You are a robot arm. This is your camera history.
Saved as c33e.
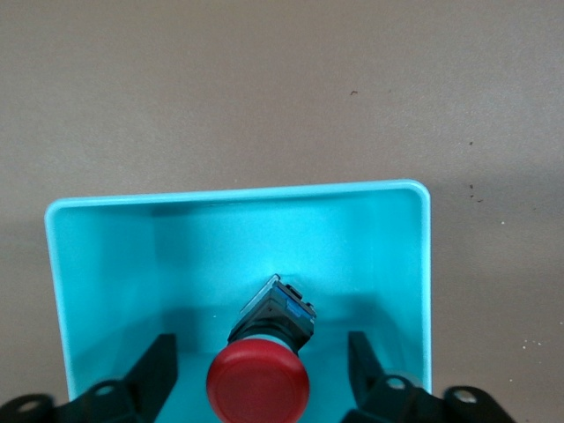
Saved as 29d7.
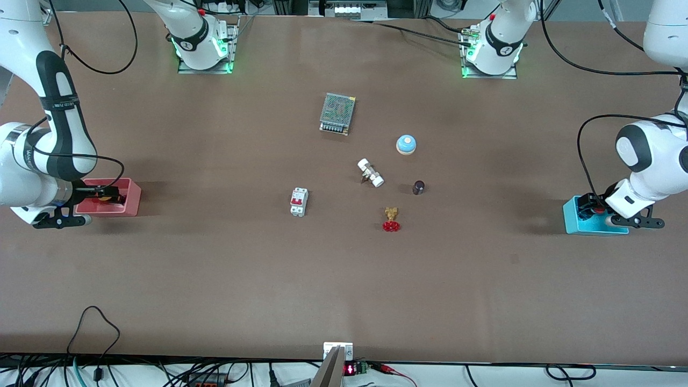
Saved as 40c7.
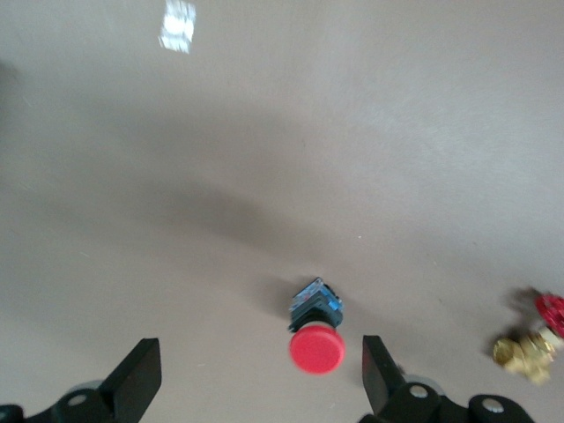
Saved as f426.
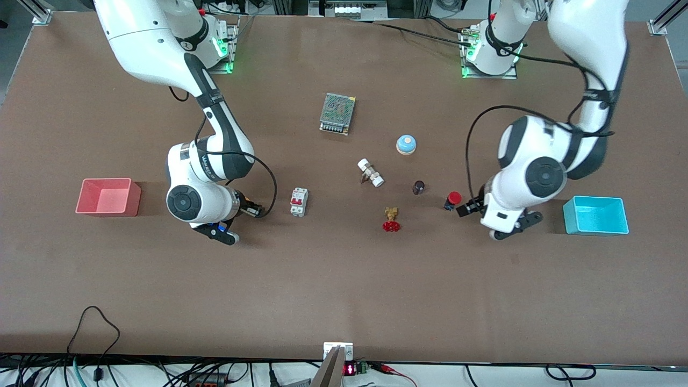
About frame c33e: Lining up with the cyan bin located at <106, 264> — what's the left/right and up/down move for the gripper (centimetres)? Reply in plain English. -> Shift it 6.9 cm to the left and 4.1 cm up.
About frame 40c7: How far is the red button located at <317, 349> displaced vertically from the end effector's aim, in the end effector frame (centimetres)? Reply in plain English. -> Nudge it 3.7 cm down.
